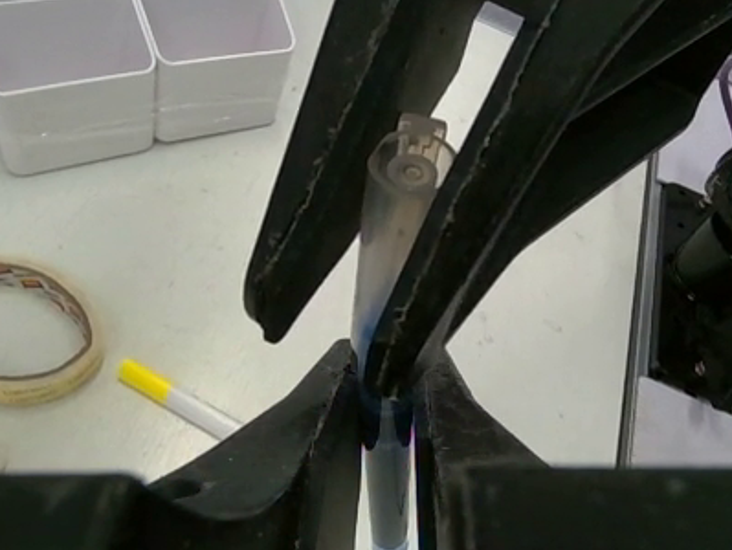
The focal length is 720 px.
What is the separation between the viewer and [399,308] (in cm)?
8.1

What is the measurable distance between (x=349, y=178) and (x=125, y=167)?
1.422 feet

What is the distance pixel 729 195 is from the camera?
45.7 cm

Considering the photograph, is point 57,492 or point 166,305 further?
point 166,305

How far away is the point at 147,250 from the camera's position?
0.455m

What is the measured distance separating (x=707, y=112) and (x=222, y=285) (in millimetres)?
516

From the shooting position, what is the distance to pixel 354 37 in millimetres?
78

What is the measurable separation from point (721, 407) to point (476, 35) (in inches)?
15.49

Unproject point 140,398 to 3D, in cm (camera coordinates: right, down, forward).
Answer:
(-12.2, 6.7, 40.1)

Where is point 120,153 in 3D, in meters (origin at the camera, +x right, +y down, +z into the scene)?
(-0.162, -0.081, 0.488)

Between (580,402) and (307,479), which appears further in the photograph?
(580,402)

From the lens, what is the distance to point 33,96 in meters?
0.415

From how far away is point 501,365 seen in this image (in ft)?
1.534

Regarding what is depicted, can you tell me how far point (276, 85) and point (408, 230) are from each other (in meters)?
0.437

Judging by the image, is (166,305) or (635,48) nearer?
(635,48)

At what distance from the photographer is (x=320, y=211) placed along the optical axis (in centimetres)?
8.5

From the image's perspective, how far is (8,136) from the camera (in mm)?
433
